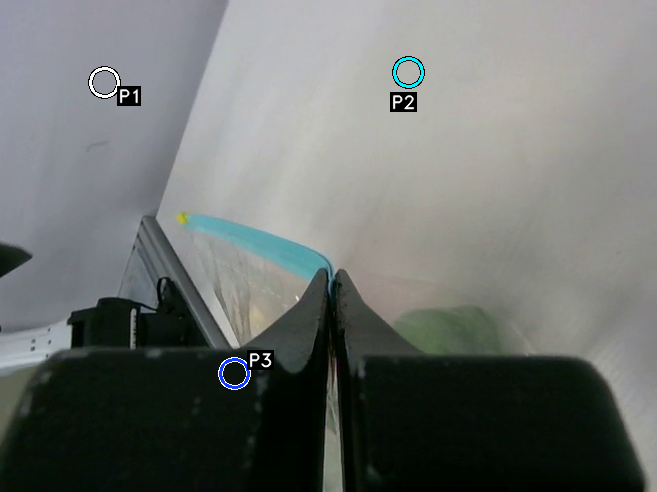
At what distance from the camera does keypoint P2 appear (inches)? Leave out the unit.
14.5

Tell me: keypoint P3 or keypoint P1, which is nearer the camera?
keypoint P3

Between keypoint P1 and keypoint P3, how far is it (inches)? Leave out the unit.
30.5

